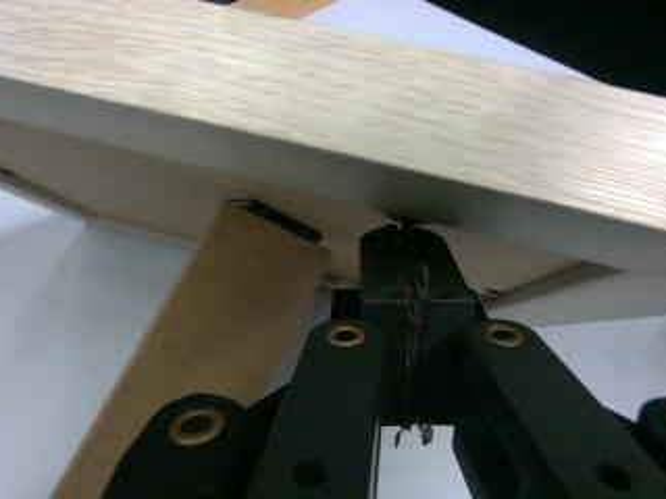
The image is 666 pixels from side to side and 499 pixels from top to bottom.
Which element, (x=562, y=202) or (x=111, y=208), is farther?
(x=111, y=208)

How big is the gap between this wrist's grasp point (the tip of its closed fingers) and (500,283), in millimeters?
93

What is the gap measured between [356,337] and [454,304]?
0.061 ft

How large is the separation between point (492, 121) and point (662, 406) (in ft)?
0.18

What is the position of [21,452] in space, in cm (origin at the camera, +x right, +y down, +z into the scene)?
(-13.7, 9.0, 20.6)

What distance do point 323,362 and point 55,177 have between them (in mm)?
188

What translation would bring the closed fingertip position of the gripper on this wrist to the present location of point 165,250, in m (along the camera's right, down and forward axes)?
(-0.114, -0.007, 0.158)

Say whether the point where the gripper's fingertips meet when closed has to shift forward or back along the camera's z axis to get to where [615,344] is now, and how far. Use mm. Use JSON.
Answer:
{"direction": "forward", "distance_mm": 128}

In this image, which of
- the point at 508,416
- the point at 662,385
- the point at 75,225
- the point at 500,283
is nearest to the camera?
the point at 508,416

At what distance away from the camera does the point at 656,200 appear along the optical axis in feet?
0.25

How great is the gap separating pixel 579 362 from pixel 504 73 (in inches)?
7.89

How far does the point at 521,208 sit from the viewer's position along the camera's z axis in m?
0.09

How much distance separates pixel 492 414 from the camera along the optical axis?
0.06 meters

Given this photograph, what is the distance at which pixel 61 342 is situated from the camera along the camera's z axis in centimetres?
23.6

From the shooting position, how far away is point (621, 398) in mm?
223

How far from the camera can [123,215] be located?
0.25 metres

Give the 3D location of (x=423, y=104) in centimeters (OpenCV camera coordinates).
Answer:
(1.8, -2.8, 8.7)

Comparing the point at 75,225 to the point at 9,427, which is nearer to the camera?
the point at 9,427

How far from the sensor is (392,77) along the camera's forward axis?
0.09m

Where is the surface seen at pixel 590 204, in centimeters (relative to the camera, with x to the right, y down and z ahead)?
(4.7, -0.8, 8.0)

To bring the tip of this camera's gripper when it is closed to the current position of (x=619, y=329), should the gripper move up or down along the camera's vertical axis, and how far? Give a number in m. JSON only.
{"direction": "down", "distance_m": 0.038}

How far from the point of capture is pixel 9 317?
0.24 metres

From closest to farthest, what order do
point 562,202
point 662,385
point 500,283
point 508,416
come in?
1. point 508,416
2. point 562,202
3. point 500,283
4. point 662,385

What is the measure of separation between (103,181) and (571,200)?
0.18 metres

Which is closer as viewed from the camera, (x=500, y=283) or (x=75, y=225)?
(x=500, y=283)

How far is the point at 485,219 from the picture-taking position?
3.82 inches
